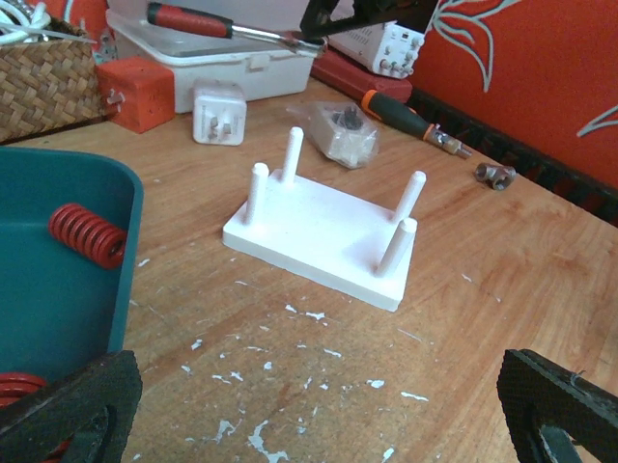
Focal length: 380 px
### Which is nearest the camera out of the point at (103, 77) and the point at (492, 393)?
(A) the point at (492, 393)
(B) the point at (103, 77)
A

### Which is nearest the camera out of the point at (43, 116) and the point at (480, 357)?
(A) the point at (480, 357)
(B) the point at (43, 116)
A

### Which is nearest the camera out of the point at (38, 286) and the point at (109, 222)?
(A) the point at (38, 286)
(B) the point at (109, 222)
A

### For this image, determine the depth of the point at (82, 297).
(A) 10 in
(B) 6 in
A

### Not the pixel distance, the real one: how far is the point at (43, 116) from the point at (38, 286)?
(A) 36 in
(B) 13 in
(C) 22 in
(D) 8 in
D

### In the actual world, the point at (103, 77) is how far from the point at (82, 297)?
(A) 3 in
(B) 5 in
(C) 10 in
C

